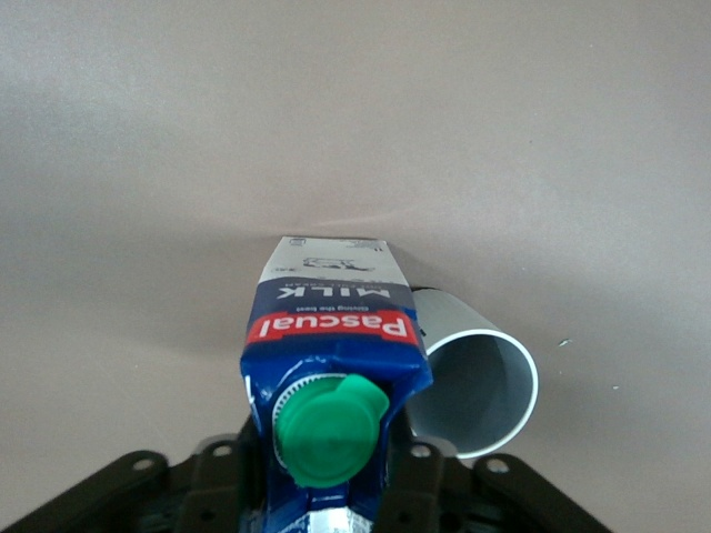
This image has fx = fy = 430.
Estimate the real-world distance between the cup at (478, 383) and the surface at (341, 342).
Approximately 16.7 cm
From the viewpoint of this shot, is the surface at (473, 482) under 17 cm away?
Yes
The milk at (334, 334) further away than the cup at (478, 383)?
No
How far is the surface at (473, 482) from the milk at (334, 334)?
Approximately 5.6 cm
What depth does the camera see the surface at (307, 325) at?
Approximately 13.9 cm
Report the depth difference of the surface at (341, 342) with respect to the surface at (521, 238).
Approximately -19.1 cm
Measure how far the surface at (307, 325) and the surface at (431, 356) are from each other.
Approximately 18.9 cm
